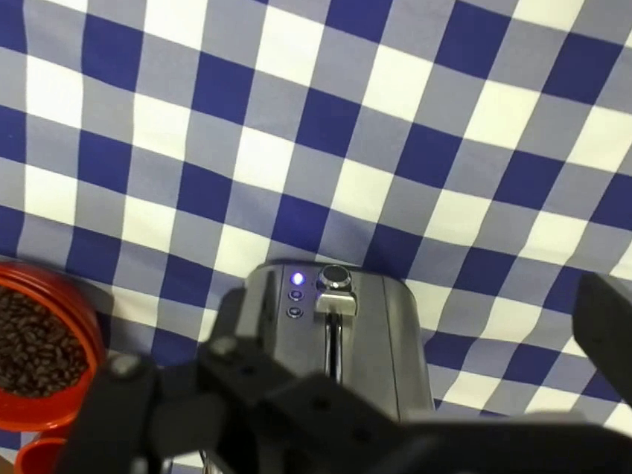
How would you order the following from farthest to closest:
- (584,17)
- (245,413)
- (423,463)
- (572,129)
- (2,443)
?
(2,443) → (572,129) → (584,17) → (245,413) → (423,463)

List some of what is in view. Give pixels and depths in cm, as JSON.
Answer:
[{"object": "blue light", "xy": [297, 279], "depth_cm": 42.6}, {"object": "round knob", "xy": [334, 277], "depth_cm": 41.2}]

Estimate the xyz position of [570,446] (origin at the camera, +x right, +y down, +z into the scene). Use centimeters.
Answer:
(4.2, 3.5, 9.0)

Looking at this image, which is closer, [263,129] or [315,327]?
[315,327]

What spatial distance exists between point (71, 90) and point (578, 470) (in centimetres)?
41.5

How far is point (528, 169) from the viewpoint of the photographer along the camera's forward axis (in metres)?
0.417

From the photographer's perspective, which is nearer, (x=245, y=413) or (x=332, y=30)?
(x=245, y=413)

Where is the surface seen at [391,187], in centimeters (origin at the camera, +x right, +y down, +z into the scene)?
(6.0, -3.9, 42.8)

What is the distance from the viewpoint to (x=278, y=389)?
96 mm

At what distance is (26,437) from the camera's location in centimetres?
57.9

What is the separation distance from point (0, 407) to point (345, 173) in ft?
1.216

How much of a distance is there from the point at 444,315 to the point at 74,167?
33.2 centimetres

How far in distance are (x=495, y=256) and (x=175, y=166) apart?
270mm

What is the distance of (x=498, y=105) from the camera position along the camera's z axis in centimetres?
39.4

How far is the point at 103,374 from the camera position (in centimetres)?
10.5

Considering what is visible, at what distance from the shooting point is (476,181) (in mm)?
423

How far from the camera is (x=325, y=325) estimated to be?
15.18 inches

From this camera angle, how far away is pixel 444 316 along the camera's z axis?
0.481 meters
